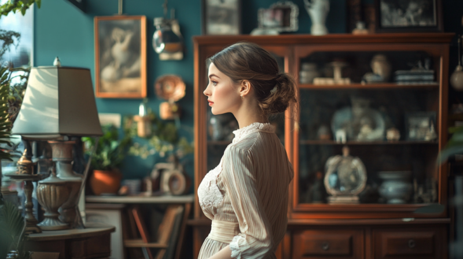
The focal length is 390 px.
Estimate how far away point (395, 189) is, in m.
2.982
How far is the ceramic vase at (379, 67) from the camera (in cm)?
298.8
